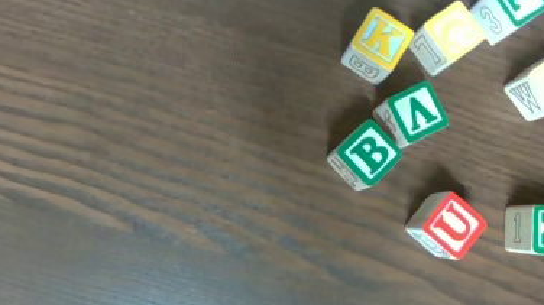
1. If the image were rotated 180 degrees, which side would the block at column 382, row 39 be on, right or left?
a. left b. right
a
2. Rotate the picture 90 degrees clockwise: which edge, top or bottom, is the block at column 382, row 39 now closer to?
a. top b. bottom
b
